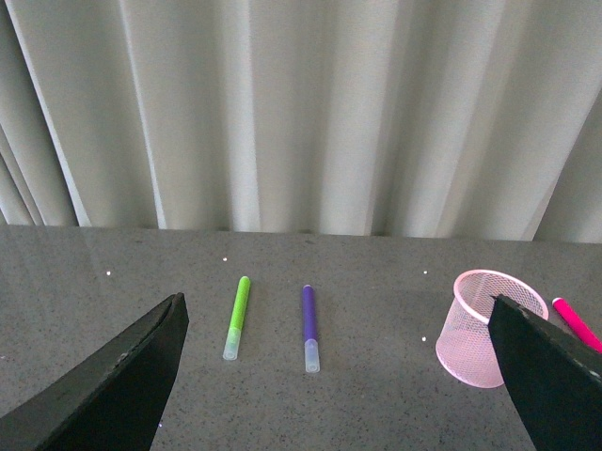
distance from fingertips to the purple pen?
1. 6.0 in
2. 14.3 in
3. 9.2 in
2. 14.3 in
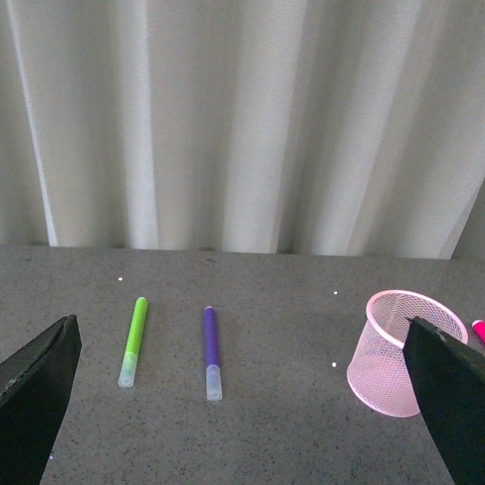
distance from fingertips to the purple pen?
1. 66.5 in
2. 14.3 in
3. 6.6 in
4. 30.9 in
2. 14.3 in
